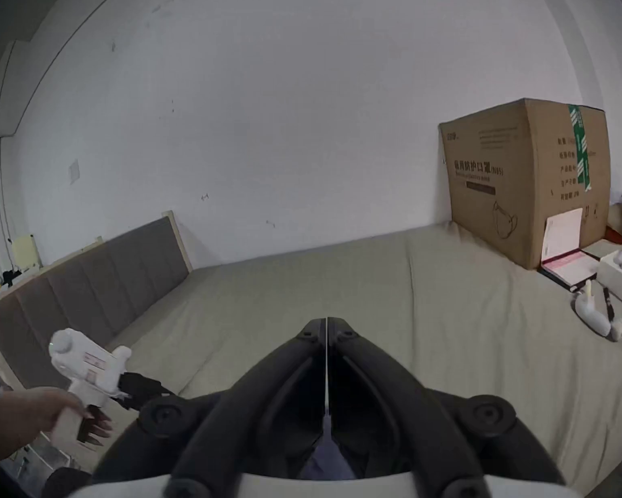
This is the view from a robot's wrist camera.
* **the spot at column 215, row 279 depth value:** 104.3 cm
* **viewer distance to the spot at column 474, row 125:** 59.9 cm
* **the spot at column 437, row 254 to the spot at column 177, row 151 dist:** 135.3 cm
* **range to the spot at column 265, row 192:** 108.9 cm
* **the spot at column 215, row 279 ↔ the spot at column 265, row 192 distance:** 48.9 cm
